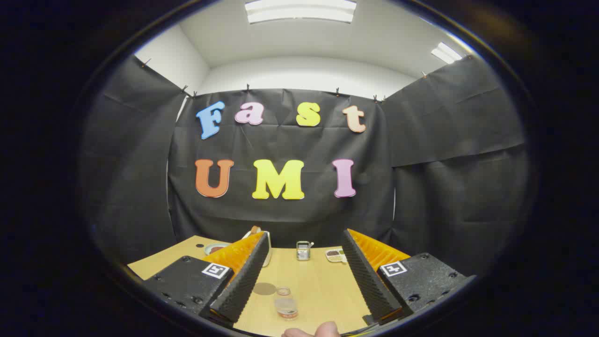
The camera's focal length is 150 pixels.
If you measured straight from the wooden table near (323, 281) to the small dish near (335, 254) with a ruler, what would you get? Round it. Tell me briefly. approx 24cm
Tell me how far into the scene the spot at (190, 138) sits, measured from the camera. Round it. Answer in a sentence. It's 103cm away.
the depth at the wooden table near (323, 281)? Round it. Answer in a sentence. That's 48cm.
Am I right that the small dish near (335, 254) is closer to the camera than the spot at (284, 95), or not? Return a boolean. true
